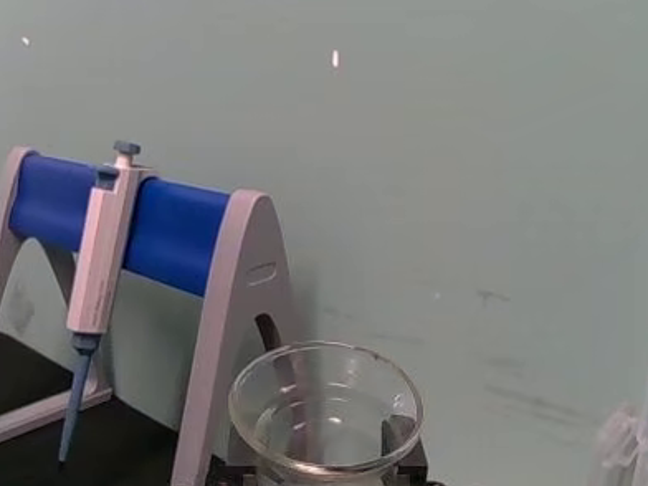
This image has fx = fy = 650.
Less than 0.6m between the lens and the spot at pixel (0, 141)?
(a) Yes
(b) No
(b) No
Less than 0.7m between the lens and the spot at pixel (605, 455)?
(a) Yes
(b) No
(a) Yes
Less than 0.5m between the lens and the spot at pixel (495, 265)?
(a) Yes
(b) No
(a) Yes
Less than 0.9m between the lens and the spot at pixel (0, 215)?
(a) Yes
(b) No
(a) Yes
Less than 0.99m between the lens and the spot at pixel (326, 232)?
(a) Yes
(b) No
(a) Yes
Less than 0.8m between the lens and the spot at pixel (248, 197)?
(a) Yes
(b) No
(a) Yes
